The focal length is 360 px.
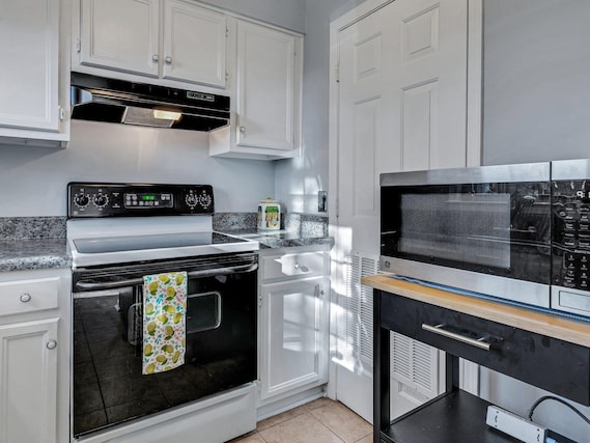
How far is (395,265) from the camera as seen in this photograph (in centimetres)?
129

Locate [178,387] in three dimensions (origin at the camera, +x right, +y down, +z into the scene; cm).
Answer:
(-50, 71, 153)

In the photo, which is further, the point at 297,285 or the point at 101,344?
the point at 297,285

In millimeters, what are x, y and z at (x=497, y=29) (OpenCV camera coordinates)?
(744, -707, 1356)

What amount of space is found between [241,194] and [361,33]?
1217 millimetres

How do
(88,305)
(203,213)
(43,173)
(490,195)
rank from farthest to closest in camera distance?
(203,213) → (43,173) → (88,305) → (490,195)

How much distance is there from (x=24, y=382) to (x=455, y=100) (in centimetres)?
196

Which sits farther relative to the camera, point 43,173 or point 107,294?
point 43,173

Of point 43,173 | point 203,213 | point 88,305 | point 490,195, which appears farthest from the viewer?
point 203,213

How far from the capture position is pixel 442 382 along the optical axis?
5.09ft

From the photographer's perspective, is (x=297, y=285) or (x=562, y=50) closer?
(x=562, y=50)

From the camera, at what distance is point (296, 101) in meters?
2.30

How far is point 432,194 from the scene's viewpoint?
1195 mm

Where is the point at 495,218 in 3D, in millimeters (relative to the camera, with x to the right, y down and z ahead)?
(559, -9, 1029)

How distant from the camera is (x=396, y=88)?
1714 mm

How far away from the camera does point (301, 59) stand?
2.33 metres

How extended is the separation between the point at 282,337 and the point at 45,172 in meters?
1.50

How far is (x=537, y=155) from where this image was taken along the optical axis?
4.09ft

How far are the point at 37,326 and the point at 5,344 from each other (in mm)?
109

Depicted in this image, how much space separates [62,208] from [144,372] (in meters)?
1.02

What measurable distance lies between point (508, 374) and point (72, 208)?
198cm

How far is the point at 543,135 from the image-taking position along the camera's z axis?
1.23 metres

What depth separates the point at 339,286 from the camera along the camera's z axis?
202cm
